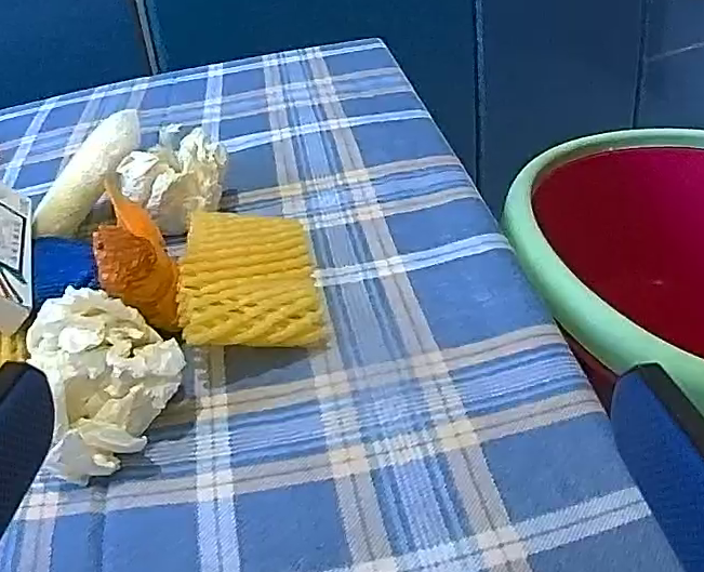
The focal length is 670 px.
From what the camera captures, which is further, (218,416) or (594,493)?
(218,416)

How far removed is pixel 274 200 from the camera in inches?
14.43

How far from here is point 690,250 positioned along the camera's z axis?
1.490ft

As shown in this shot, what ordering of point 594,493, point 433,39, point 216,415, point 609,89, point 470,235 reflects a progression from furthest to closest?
point 609,89 > point 433,39 > point 470,235 > point 216,415 > point 594,493

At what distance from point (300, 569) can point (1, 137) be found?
449mm

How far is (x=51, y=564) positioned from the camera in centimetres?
19.9

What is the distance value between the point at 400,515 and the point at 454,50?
826mm

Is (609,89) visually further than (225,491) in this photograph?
Yes

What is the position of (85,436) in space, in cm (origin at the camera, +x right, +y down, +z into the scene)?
(-9.2, 5.6, 21.7)

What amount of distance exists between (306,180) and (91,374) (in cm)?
19.5

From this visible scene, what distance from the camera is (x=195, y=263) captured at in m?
0.272

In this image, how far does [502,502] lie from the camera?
20.8 cm

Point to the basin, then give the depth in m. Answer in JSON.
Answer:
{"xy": [702, 381], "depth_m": 0.255}

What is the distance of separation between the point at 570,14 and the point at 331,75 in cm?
65.1

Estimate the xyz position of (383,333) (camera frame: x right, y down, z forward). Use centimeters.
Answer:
(1.3, 2.0, 27.8)

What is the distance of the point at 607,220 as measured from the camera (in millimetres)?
450

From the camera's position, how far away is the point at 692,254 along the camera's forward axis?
0.455 meters

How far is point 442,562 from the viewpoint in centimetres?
19.4
